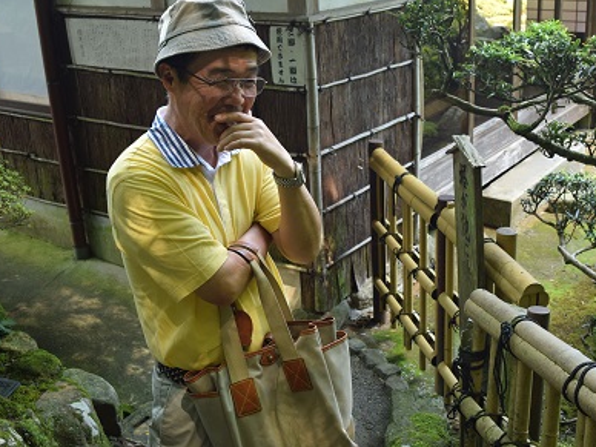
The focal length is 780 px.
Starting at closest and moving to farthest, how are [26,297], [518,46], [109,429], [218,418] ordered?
[218,418], [518,46], [109,429], [26,297]

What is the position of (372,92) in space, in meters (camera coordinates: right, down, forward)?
(0.72, -1.27, 7.58)

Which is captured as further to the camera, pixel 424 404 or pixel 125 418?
pixel 125 418

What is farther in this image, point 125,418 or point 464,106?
point 125,418

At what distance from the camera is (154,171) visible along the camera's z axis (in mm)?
2717

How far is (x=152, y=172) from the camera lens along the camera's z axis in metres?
2.71

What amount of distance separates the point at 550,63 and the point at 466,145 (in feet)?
2.61

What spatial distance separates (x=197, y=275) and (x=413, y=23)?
3670 millimetres

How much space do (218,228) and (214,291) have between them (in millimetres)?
310

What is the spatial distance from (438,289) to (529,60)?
1550mm

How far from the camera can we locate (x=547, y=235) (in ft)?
31.8

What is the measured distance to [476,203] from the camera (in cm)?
407

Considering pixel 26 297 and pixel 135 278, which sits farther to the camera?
pixel 26 297

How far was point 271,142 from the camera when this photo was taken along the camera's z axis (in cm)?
277

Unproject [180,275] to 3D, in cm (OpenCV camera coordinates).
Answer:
(-40, 18, 267)

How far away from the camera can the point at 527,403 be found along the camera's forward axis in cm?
351

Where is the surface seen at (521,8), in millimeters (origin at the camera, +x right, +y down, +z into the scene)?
(3029, -2917, 10463)

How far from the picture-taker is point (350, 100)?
7298mm

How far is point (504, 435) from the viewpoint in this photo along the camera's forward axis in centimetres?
372

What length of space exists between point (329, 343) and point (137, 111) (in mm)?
5661

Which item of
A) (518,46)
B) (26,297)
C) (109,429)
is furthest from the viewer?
(26,297)

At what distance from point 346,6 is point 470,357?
4.08 metres

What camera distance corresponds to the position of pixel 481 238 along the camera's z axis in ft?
13.6
